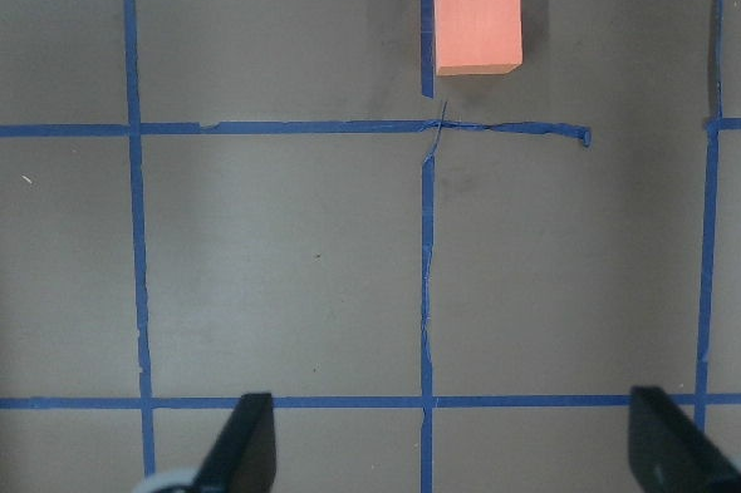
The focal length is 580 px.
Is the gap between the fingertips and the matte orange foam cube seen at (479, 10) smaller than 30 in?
Yes.
